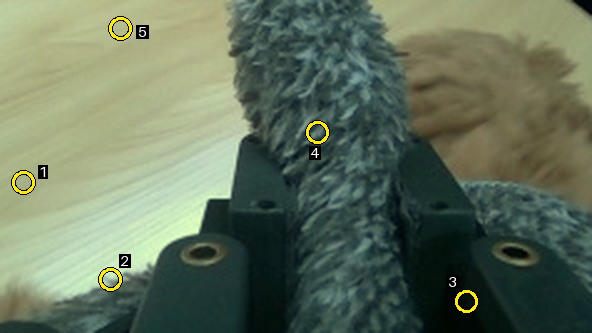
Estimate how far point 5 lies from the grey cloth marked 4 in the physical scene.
0.210m.

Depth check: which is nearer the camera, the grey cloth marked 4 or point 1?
The grey cloth marked 4.

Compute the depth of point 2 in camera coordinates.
0.205m.

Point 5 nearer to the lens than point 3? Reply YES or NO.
NO.

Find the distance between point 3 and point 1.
0.193m.

